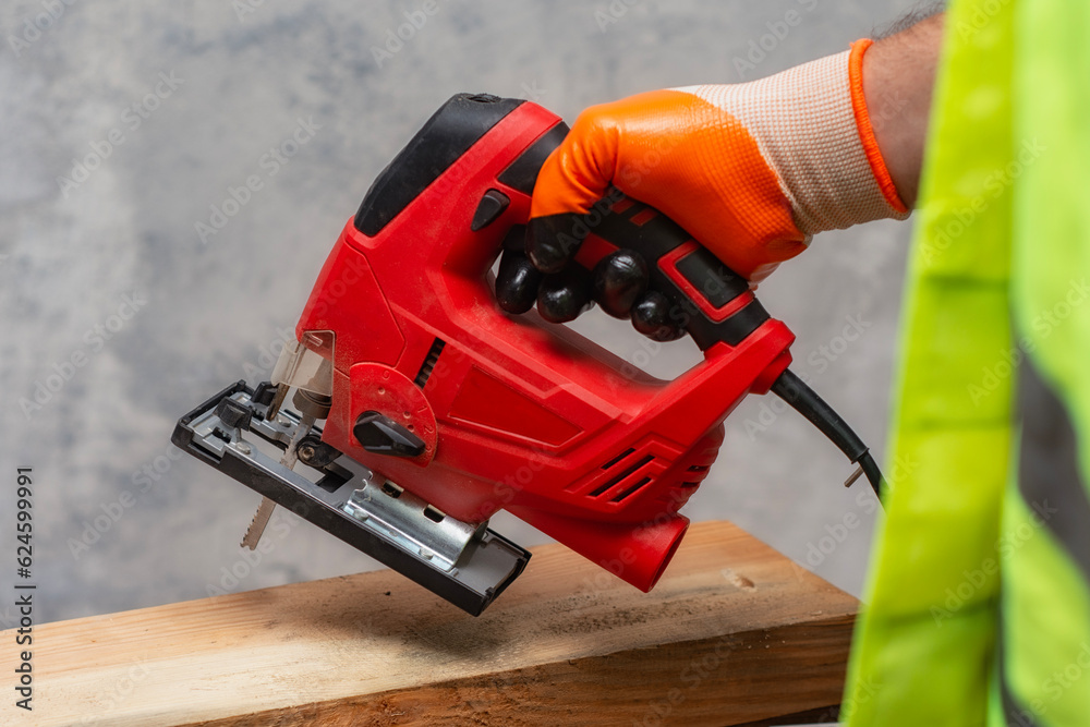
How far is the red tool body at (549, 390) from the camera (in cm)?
118.6
